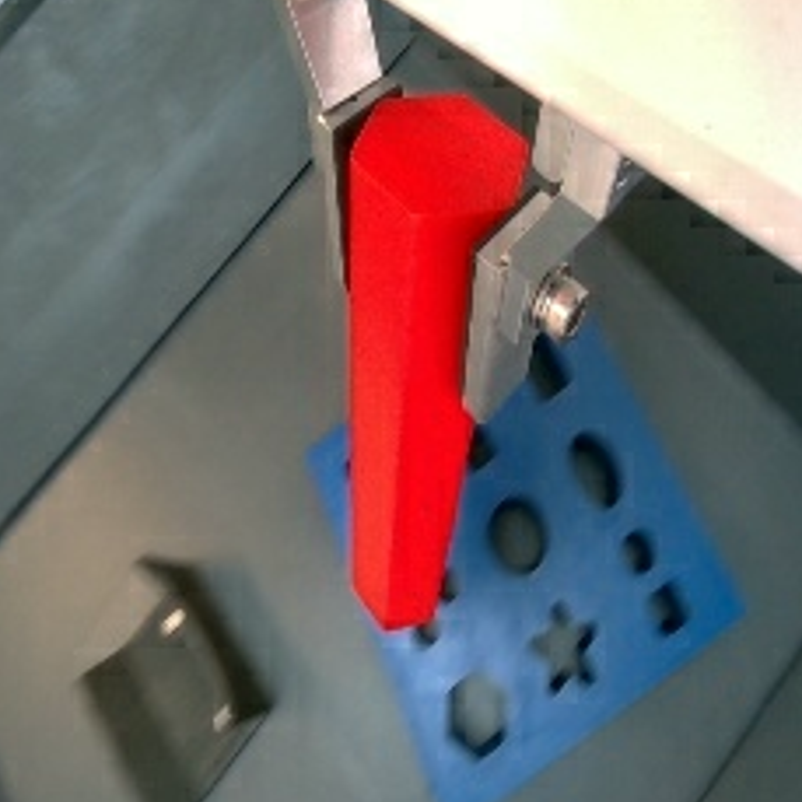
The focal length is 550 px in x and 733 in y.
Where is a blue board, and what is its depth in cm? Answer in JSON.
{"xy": [509, 611], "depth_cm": 38.2}
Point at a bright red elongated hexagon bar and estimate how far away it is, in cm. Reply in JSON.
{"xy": [429, 180], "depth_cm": 12.1}
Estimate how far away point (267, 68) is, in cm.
50.2
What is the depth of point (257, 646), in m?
0.458
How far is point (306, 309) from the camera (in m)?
0.508
